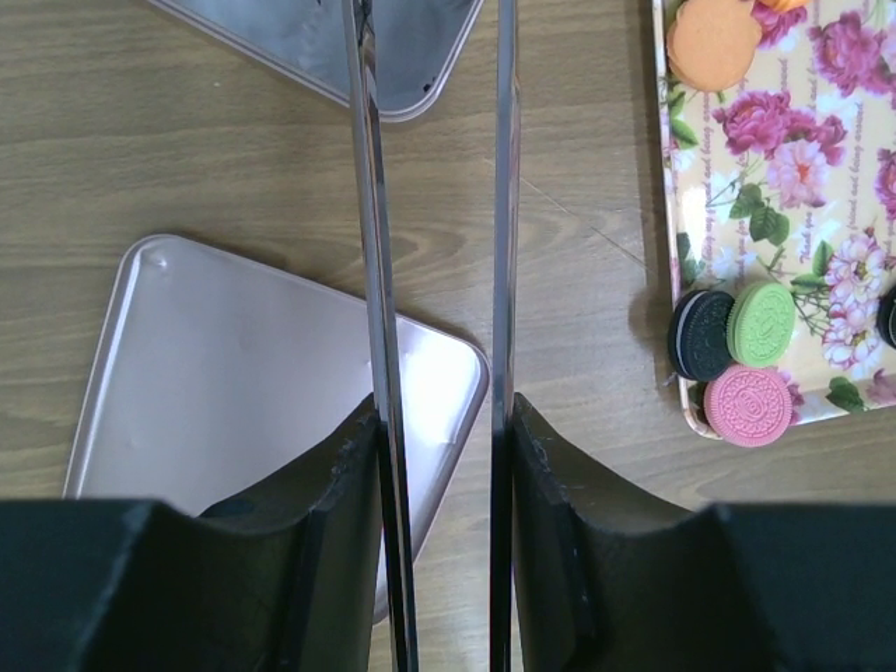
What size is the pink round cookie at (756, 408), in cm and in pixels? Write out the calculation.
Actual size ≈ 4.7 cm
Opposite edges: (704, 401), (791, 413)
Size in pixels = sqrt((791 - 704)^2 + (413 - 401)^2) = 88 px
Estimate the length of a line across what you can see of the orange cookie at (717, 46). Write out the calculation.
Actual size ≈ 4.1 cm
Opposite edges: (668, 46), (758, 46)
Size in pixels = 758 - 668 = 90 px
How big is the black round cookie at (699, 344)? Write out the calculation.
Actual size ≈ 4.3 cm
Opposite edges: (698, 379), (702, 290)
Size in pixels = sqrt((702 - 698)^2 + (379 - 290)^2) = 89 px
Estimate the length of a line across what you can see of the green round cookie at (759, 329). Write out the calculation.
Actual size ≈ 4.3 cm
Opposite edges: (749, 366), (773, 283)
Size in pixels = sqrt((773 - 749)^2 + (366 - 283)^2) = 86 px
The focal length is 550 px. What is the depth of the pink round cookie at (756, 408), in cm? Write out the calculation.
Depth = focal length * actual size / size in pixels = 550 * 4.7 / 88 = 29.4 cm
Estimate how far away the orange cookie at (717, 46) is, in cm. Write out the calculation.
Depth = focal length * actual size / size in pixels = 550 * 4.1 / 90 = 25.1 cm
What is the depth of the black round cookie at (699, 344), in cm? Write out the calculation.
Depth = focal length * actual size / size in pixels = 550 * 4.3 / 89 = 26.6 cm
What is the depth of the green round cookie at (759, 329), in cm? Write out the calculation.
Depth = focal length * actual size / size in pixels = 550 * 4.3 / 86 = 27.5 cm
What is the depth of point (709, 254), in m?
0.278
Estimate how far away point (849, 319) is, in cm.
29.4
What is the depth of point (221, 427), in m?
0.285
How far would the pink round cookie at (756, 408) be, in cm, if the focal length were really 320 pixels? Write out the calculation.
Depth = focal length * actual size / size in pixels = 320 * 4.7 / 88 = 17.1 cm
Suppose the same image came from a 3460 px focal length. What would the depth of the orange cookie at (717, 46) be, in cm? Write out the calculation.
Depth = focal length * actual size / size in pixels = 3460 * 4.1 / 90 = 157.6 cm
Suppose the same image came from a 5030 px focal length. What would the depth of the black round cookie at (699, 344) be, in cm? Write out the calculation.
Depth = focal length * actual size / size in pixels = 5030 * 4.3 / 89 = 243.0 cm
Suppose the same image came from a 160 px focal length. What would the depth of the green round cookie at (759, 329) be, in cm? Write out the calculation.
Depth = focal length * actual size / size in pixels = 160 * 4.3 / 86 = 8.0 cm
